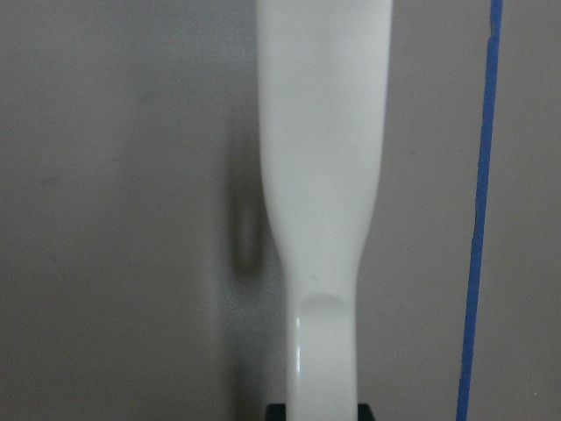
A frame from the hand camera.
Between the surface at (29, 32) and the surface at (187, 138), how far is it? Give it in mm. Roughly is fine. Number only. 129
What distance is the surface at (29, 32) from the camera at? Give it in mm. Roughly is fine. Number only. 282
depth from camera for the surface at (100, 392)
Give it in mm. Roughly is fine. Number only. 311
